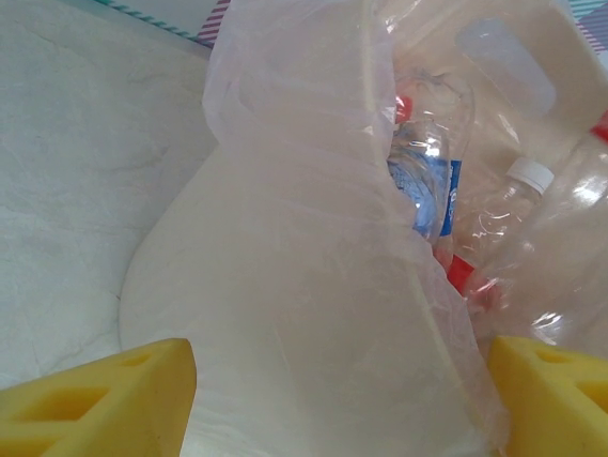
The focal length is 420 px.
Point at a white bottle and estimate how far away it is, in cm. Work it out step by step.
Pixel: (497, 211)
Opposite edges: (470, 201), (508, 234)
Span in the image = √((508 - 470)² + (234 - 201)²) = 50 px
Actual span ≈ 3.6 cm
Distance from the camera = focal length · actual span / span in the image = 420 · 3.6 / 50 = 30.2 cm
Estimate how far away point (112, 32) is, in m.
0.384
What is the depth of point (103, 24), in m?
0.380
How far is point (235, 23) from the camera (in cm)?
11.7
